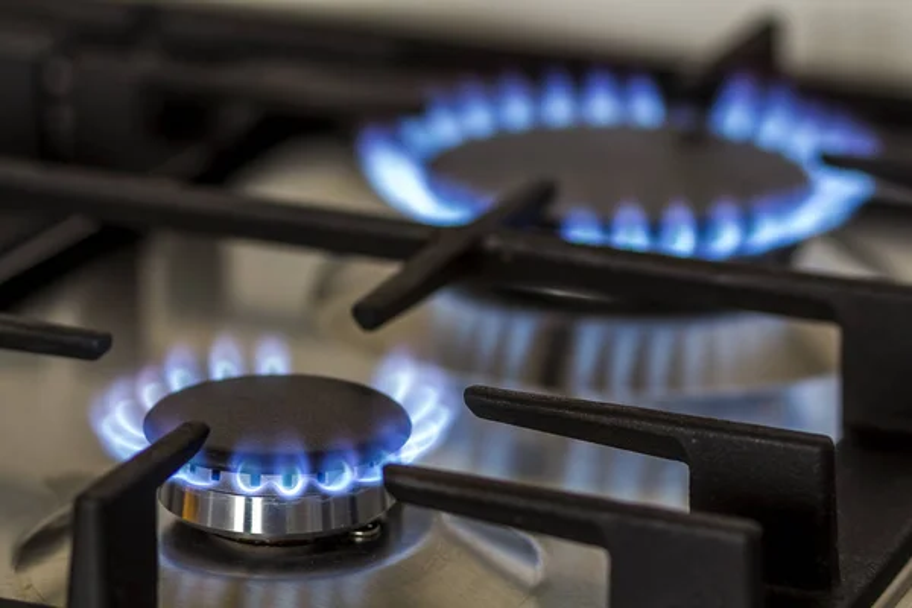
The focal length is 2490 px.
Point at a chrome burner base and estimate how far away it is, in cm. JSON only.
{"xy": [274, 511], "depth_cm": 47.7}
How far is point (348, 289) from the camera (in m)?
0.640
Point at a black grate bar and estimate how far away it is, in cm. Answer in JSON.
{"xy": [715, 468], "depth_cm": 46.5}
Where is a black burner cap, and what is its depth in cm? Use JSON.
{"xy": [286, 421], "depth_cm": 48.5}
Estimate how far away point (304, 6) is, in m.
0.825
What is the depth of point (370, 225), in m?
0.582
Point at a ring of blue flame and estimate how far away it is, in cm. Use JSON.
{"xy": [631, 111], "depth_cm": 71.2}
